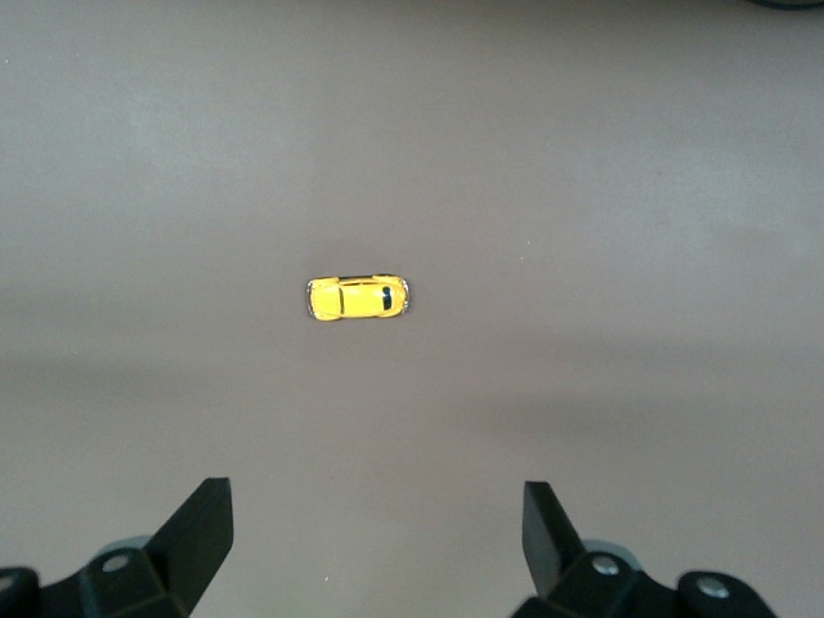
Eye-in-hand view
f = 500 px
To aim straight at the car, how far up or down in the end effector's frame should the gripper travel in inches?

Up by 1.2 inches

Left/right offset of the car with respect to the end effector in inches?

Left by 1.8 inches

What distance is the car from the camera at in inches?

21.1 inches

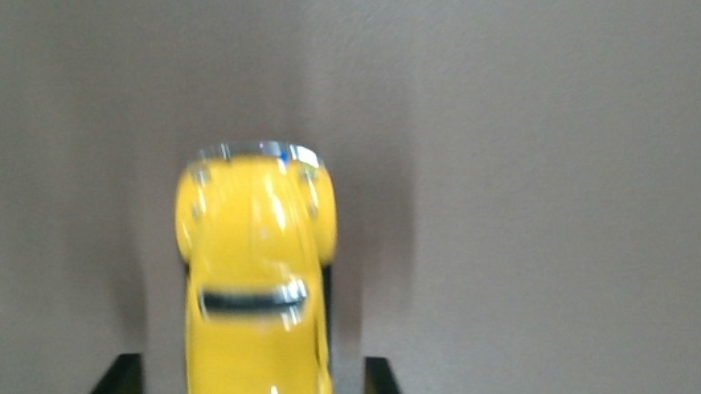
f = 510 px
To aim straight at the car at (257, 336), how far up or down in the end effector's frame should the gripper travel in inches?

Up by 1.1 inches

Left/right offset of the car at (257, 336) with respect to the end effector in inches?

Right by 0.1 inches

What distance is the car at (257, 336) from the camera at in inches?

5.0 inches

